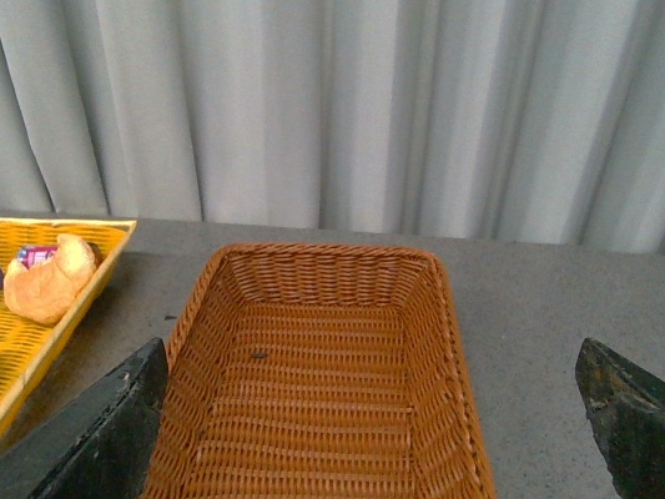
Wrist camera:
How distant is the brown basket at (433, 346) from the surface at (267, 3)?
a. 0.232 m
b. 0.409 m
b

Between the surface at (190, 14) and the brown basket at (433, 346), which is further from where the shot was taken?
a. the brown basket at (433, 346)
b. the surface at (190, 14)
b

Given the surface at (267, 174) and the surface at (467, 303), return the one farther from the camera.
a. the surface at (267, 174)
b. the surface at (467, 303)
a

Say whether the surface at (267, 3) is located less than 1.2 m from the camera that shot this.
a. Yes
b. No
a

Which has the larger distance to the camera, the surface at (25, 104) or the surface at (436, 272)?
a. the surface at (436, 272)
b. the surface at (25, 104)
b

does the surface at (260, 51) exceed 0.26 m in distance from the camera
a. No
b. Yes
b

